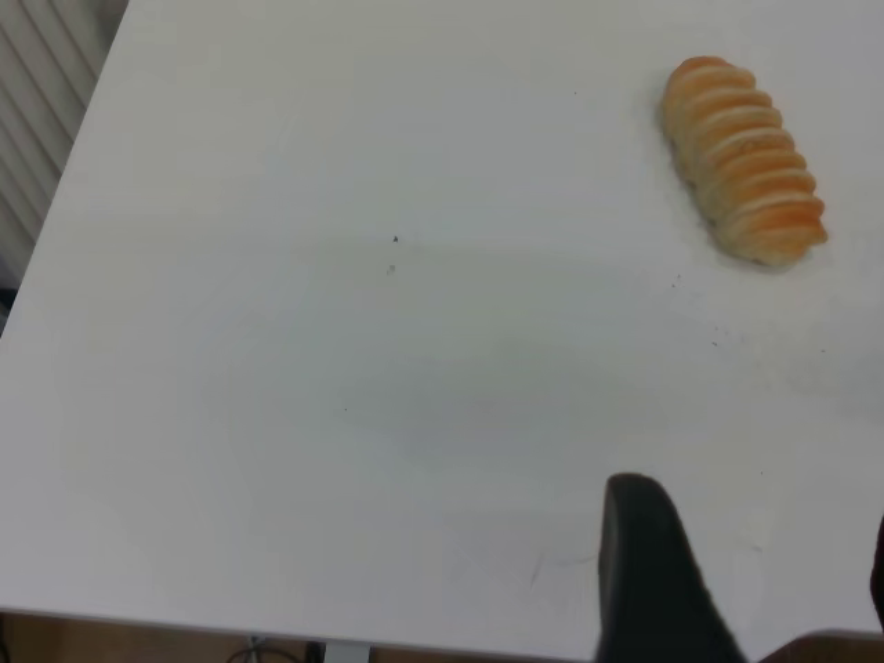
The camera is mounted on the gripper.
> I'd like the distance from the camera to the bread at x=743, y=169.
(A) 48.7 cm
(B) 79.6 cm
(A) 48.7 cm
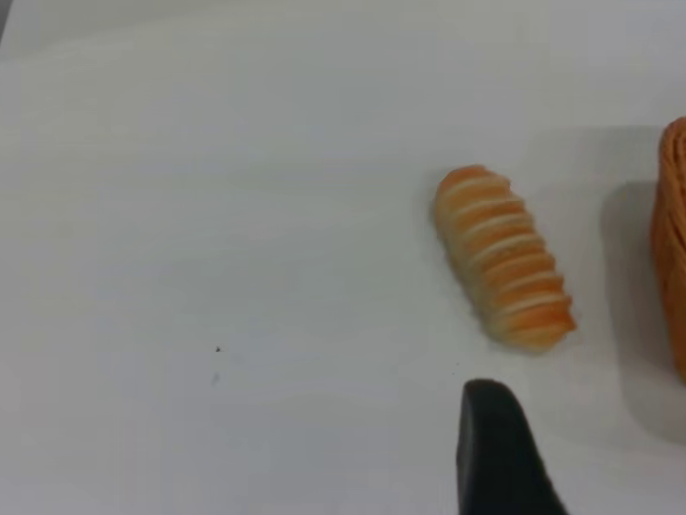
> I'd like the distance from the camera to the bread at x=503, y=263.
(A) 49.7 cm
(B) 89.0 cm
(A) 49.7 cm
